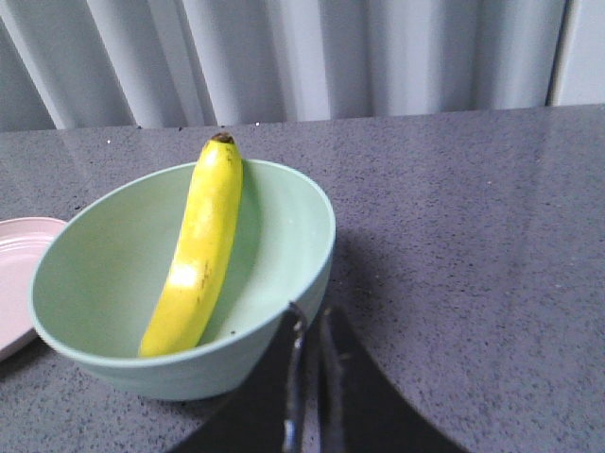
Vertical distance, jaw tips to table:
0.18 m
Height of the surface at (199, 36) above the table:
0.12 m
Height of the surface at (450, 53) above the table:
0.07 m
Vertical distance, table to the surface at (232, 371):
0.07 m
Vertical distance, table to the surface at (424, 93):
0.03 m
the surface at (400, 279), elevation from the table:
0.00 m
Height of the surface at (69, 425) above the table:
0.00 m
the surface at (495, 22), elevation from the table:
0.10 m
